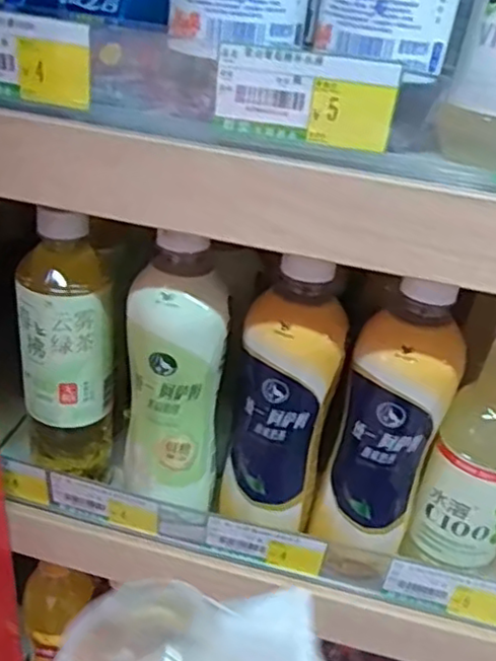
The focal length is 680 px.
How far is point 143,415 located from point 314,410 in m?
0.108

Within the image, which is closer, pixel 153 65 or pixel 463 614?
pixel 153 65

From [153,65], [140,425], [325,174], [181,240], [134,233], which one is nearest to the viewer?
[325,174]

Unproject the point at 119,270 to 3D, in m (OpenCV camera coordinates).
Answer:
(-0.091, -0.041, 0.480)

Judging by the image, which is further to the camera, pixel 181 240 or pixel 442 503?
pixel 442 503

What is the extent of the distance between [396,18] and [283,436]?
23.0 centimetres

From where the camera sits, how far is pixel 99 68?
1.151 ft

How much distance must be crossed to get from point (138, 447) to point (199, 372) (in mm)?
76

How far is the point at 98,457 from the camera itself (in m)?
0.491

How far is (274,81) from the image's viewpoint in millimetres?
315

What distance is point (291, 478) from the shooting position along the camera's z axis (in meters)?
0.442

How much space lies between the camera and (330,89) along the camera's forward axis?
1.019 ft

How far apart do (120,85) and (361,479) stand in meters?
0.269

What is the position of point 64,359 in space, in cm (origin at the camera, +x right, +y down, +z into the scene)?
(-11.6, 1.9, 42.6)

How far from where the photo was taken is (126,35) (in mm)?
352

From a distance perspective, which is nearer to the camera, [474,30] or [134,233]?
[474,30]

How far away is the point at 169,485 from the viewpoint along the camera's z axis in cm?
44.5

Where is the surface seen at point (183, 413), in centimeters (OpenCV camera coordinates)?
(-4.2, 5.3, 42.9)

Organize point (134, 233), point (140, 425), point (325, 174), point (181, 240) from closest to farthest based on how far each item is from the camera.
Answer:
point (325, 174) → point (181, 240) → point (140, 425) → point (134, 233)

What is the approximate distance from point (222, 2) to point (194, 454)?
25.9cm

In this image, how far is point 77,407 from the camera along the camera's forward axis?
44.5 cm

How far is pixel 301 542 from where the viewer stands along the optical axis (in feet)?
1.438

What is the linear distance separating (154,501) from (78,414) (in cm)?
7.7
